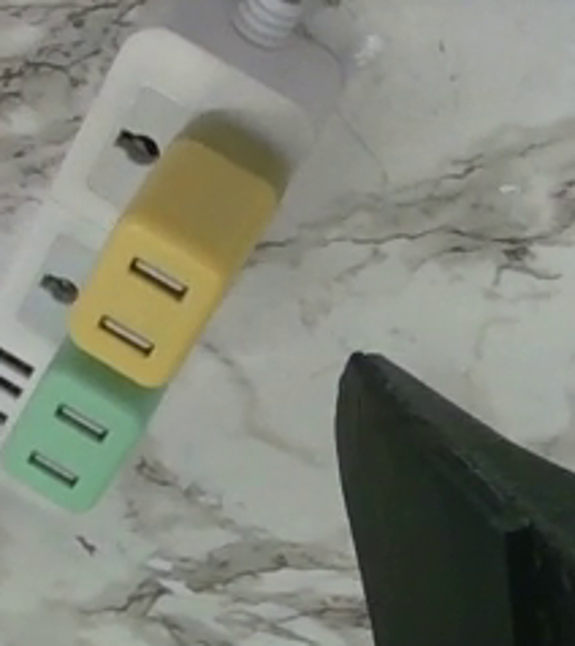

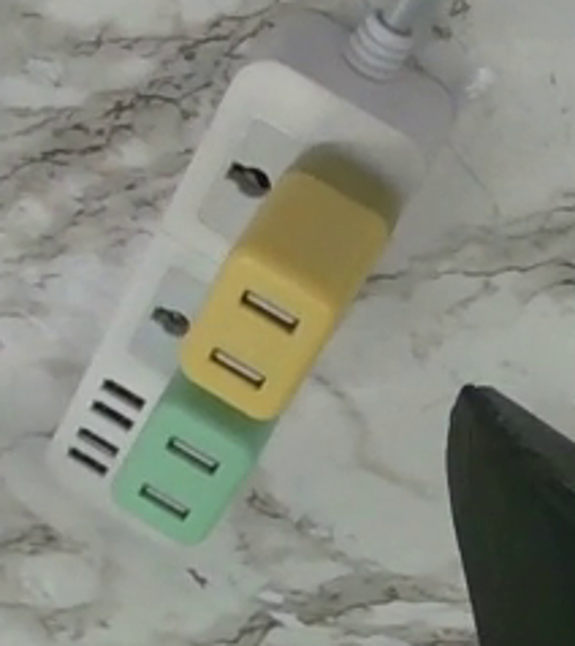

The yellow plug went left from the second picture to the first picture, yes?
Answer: yes
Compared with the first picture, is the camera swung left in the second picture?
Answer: yes
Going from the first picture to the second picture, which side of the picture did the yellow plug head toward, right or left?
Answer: right
